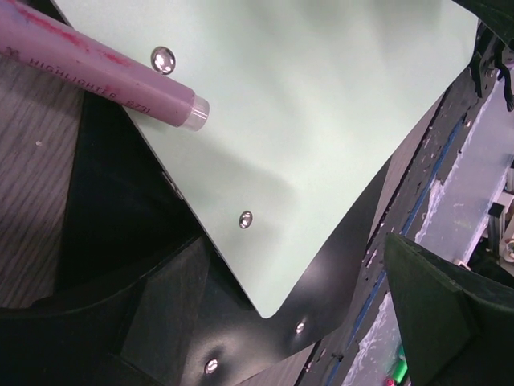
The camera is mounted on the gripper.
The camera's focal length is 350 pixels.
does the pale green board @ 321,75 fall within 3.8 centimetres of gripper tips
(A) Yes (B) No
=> (B)
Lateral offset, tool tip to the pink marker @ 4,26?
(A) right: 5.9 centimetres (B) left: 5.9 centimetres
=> (B)
